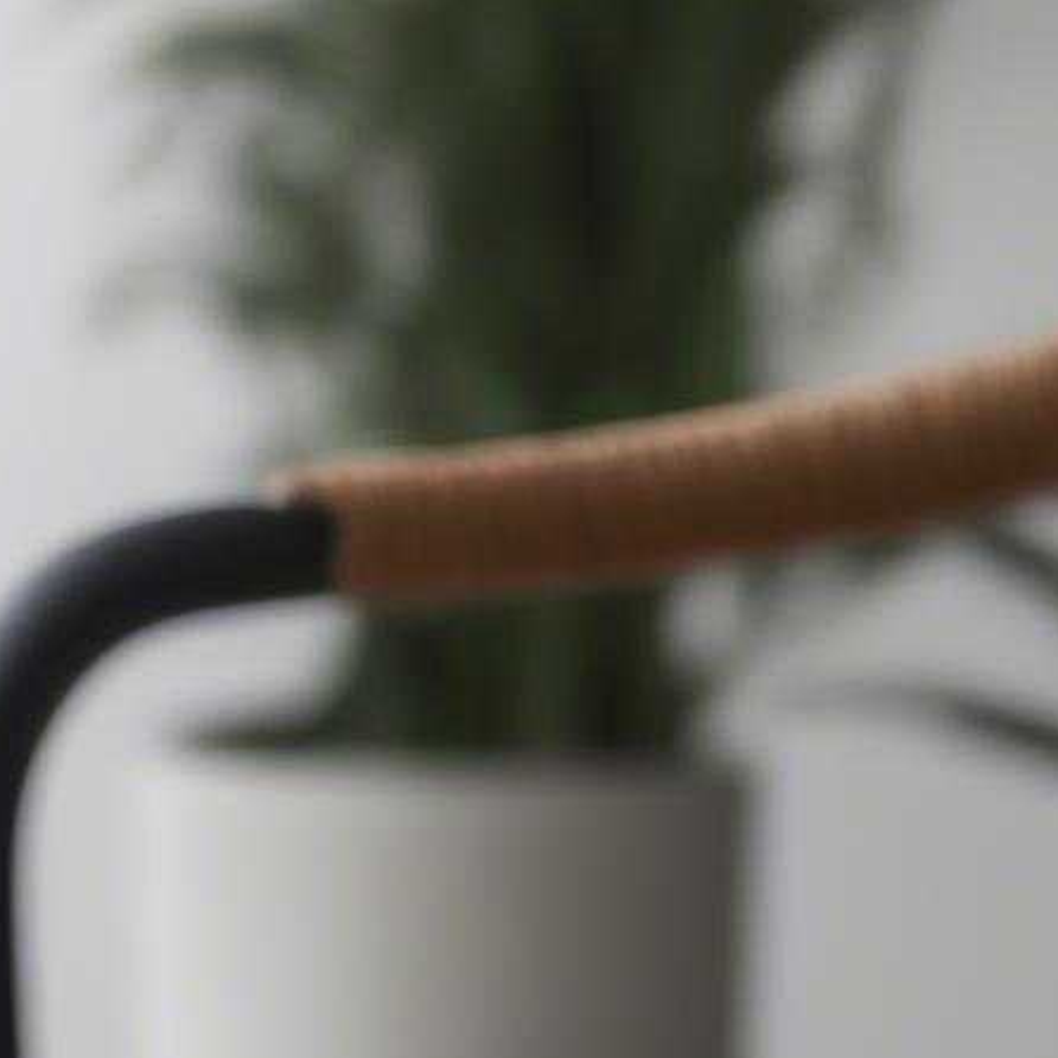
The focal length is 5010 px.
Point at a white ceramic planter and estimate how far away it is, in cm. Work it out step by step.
Pixel: (435, 983)
Edges: (143, 988), (731, 973)
Apparent span = √((731 - 143)² + (988 - 973)²) = 588 px
Real span ≈ 23.8 cm
Distance = focal length × real span / apparent span = 5010 × 23.8 / 588 = 202.8 cm
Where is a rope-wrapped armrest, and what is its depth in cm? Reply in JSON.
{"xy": [912, 437], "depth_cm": 145.2}
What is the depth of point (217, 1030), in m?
2.04
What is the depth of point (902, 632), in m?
2.39
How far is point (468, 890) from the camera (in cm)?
201.0
